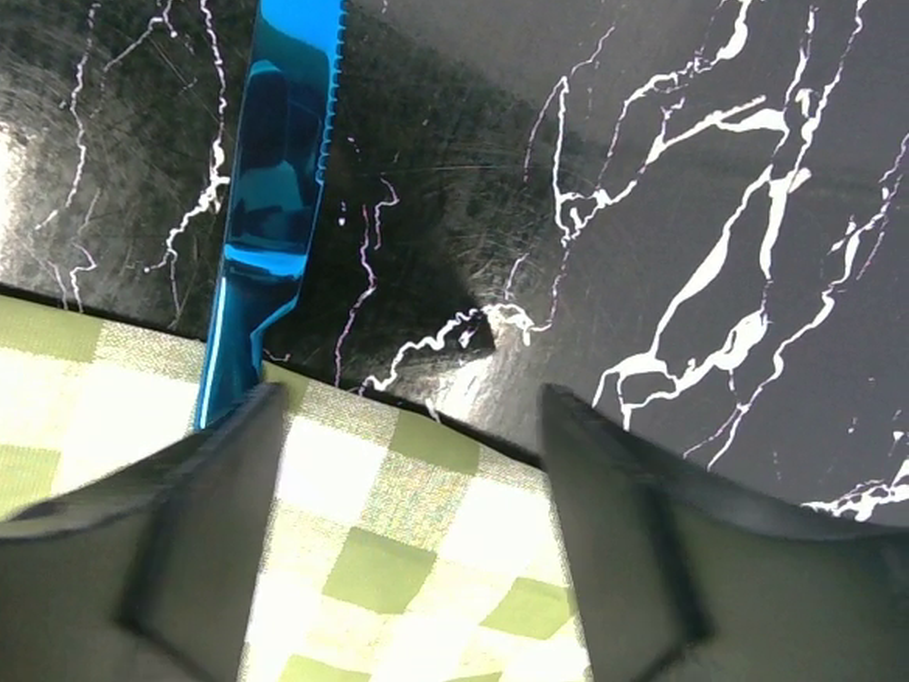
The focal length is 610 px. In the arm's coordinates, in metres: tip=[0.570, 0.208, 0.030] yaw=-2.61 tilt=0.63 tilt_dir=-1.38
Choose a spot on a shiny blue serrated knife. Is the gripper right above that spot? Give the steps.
Shiny blue serrated knife: pixel (289, 97)
Going straight down, the gripper lands at: (398, 374)
Error right in the picture ≈ -0.024 m
Error up in the picture ≈ 0.070 m
Picture right, in the arm's axes = (cos(yaw), sin(yaw)) = (cos(-2.61), sin(-2.61)) = (-0.862, -0.507)
Picture up, in the arm's axes = (-sin(yaw), cos(yaw)) = (0.507, -0.862)
Move = error right × picture right + error up × picture up = -0.024 × (-0.862, -0.507) + 0.070 × (0.507, -0.862) = (0.056, -0.048) m
New position = tip + move = (0.570, 0.208) + (0.056, -0.048) = (0.626, 0.160) m
Length of the move = √(0.056² + (-0.048)²) = 0.074 m
Lined up (within 0.02 m)? 0.074 ≥ 0.02, so no
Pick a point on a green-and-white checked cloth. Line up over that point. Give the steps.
Green-and-white checked cloth: pixel (414, 563)
Going straight down, the gripper lands at: (398, 374)
Error right in the picture ≈ 0.001 m
Error up in the picture ≈ -0.053 m
Picture right, in the arm's axes = (cos(yaw), sin(yaw)) = (cos(-2.61), sin(-2.61)) = (-0.862, -0.507)
Picture up, in the arm's axes = (-sin(yaw), cos(yaw)) = (0.507, -0.862)
Move = error right × picture right + error up × picture up = 0.001 × (-0.862, -0.507) + (-0.053) × (0.507, -0.862) = (-0.028, 0.045) m
New position = tip + move = (0.570, 0.208) + (-0.028, 0.045) = (0.542, 0.253) m
Length of the move = √((-0.028)² + 0.045²) = 0.053 m
Lined up before moving (within 0.02 m)? 0.053 ≥ 0.02, so no
